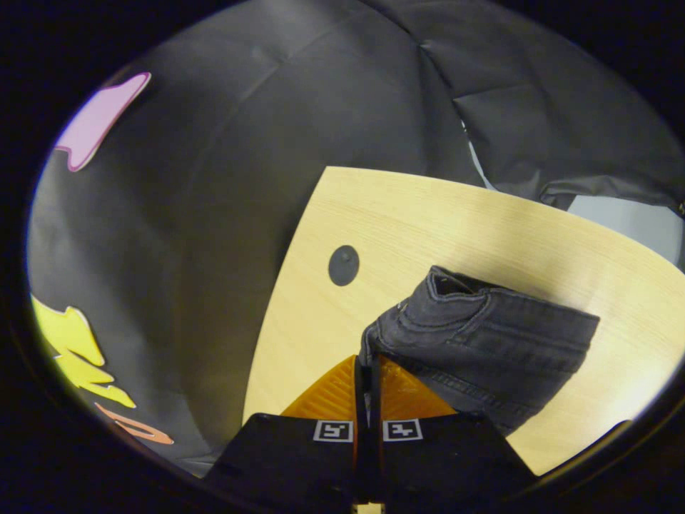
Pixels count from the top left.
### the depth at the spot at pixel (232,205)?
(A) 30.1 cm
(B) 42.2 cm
(A) 30.1 cm

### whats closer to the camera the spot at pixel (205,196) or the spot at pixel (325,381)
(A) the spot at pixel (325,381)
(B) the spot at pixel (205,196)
(A) the spot at pixel (325,381)

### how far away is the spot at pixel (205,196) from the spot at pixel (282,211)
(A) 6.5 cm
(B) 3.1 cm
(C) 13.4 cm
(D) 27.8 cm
(C) 13.4 cm

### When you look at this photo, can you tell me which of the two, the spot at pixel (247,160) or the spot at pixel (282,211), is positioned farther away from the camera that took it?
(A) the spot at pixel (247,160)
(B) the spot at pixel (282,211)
(B) the spot at pixel (282,211)

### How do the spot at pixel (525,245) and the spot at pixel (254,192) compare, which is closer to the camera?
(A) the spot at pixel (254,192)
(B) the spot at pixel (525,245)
(B) the spot at pixel (525,245)

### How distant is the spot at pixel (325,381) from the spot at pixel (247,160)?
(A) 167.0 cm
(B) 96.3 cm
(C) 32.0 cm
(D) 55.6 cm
(C) 32.0 cm

